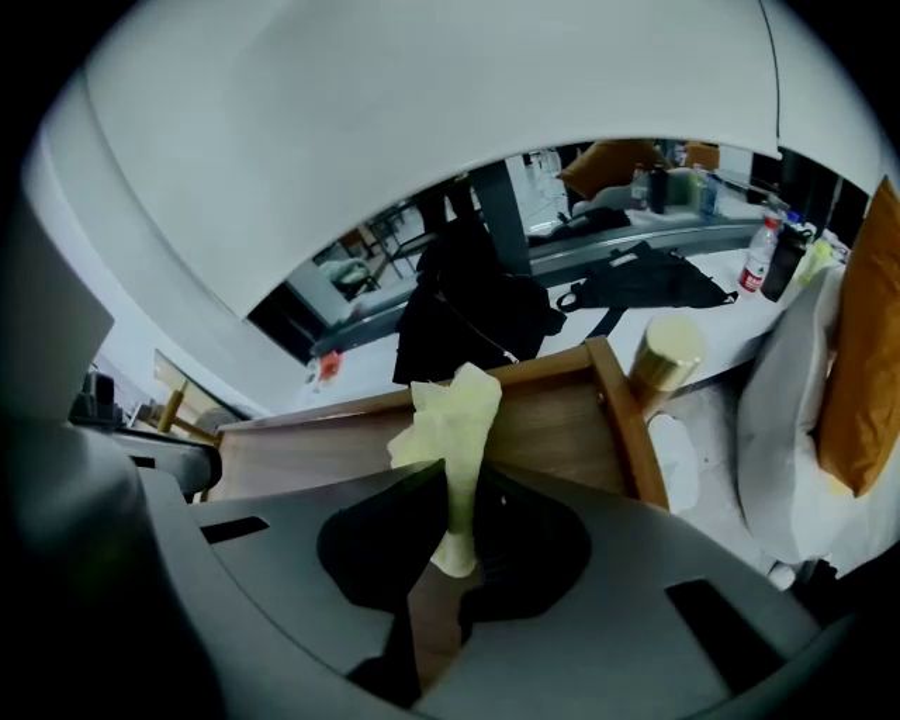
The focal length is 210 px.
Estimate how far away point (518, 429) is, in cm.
10.7
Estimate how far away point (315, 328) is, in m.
0.88
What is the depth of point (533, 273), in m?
0.55
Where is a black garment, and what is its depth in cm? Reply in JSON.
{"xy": [483, 315], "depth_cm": 47.8}
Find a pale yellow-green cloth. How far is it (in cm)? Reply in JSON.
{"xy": [454, 416], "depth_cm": 11.4}
